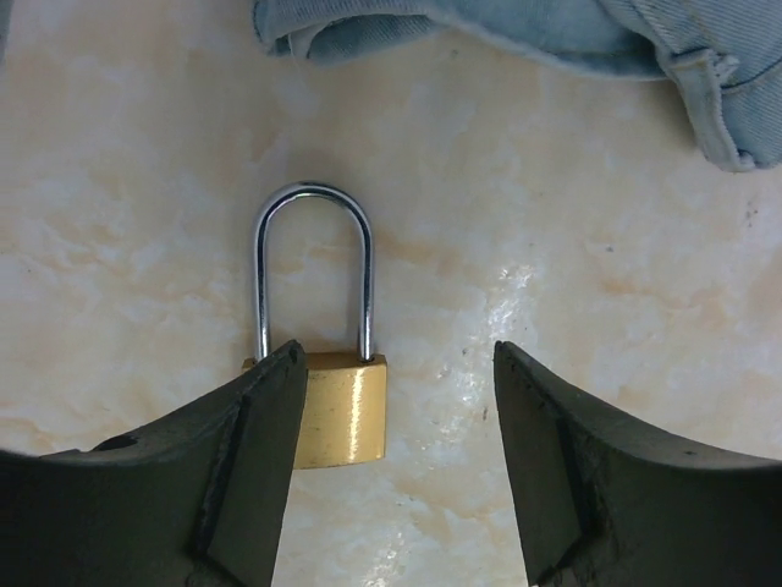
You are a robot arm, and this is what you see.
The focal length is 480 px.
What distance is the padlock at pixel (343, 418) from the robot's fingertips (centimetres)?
approx. 5.6 cm
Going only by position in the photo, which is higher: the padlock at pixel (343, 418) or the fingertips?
the fingertips
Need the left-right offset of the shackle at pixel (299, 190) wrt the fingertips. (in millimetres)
left: 36 mm
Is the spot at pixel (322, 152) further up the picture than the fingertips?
yes
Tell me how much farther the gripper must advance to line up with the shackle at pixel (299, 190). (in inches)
approx. 2.2 in
